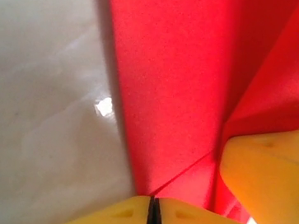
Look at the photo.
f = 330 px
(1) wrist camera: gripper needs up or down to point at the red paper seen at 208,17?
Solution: Up
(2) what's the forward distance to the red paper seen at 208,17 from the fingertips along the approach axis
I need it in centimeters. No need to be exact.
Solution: 2 cm
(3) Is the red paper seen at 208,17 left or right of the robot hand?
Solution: Right
